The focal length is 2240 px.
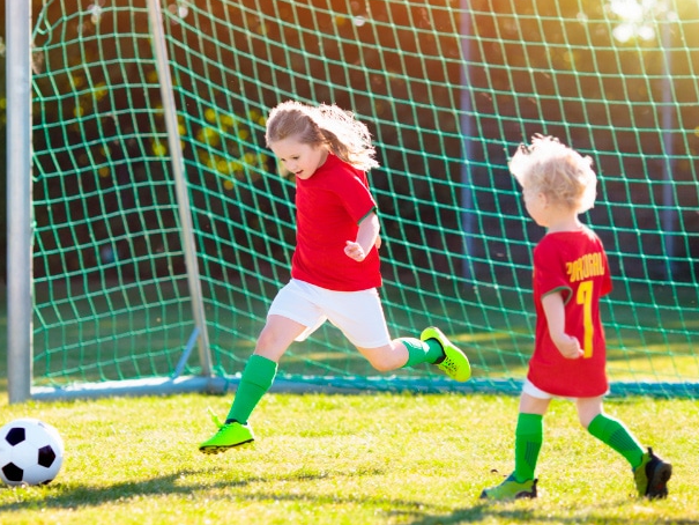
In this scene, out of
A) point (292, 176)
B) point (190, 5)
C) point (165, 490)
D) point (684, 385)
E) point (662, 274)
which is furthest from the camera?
point (662, 274)

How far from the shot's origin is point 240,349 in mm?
16632

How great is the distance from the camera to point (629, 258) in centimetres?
2879

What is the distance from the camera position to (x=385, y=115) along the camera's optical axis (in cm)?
3063

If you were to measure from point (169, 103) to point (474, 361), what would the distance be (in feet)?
12.0

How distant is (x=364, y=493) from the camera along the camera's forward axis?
260 inches

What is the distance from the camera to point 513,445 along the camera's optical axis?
8420mm

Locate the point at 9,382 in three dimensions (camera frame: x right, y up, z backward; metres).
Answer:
(-1.63, -0.57, -10.70)

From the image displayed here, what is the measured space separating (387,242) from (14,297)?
14.7 metres

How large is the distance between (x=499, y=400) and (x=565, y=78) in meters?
18.3

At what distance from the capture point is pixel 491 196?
89.6ft

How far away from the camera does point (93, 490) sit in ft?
22.3

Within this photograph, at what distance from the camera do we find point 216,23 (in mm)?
23897

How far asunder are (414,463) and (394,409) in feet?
8.42

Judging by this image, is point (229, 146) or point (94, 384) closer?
point (94, 384)

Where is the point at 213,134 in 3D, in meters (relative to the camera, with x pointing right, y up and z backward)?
(-1.59, 1.49, -26.14)

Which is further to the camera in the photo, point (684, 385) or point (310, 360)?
point (310, 360)

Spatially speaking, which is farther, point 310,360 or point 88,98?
point 88,98

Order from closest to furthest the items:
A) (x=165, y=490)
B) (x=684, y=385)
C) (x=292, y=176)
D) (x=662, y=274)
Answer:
(x=165, y=490)
(x=684, y=385)
(x=292, y=176)
(x=662, y=274)

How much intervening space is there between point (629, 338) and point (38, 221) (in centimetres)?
1396

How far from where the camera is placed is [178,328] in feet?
65.2

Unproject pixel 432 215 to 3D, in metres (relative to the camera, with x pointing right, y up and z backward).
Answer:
(1.06, 0.60, -28.48)

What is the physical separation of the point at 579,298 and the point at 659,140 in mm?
23445
